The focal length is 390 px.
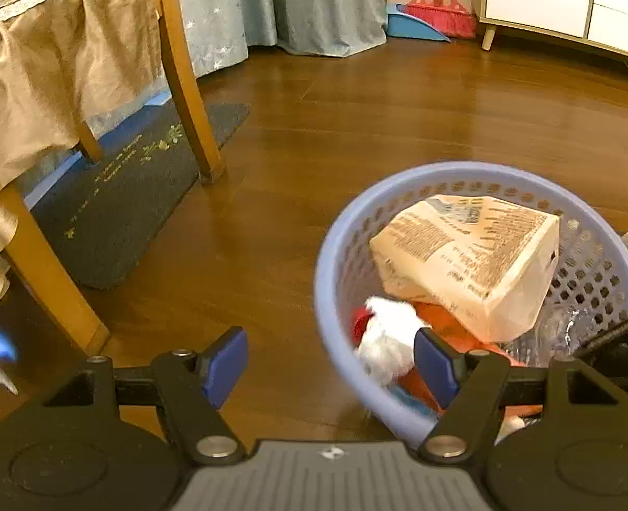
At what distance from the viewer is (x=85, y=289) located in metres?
0.551

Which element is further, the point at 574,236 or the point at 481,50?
the point at 481,50

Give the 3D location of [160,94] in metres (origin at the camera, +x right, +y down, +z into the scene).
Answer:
(-0.448, -0.458, 1.011)

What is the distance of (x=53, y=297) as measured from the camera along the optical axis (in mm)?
377

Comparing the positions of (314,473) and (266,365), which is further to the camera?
(266,365)

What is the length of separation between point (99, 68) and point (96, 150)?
1.745ft

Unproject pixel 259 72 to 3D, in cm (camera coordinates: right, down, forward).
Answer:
(-17.1, -55.5, 110.3)

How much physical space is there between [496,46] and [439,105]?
0.640m

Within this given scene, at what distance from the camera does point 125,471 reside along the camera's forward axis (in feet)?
0.168

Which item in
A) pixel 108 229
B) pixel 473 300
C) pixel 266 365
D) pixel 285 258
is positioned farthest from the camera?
pixel 108 229

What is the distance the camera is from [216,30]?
101.6cm

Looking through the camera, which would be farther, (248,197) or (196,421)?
(248,197)

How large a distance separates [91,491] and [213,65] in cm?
121.6

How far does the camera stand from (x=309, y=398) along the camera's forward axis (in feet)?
1.347

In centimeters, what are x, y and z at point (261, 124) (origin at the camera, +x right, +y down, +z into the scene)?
(-12.0, -29.2, 85.0)

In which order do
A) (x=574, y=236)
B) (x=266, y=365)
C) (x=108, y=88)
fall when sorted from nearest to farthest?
(x=574, y=236) < (x=108, y=88) < (x=266, y=365)

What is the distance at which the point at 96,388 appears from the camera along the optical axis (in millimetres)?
76

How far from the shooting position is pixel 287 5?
3.539 feet

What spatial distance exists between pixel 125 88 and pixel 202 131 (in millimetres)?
264

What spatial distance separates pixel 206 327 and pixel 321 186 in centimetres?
31.3

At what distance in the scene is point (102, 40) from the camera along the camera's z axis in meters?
0.330

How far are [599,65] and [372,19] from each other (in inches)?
37.90

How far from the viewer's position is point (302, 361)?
1.454 feet
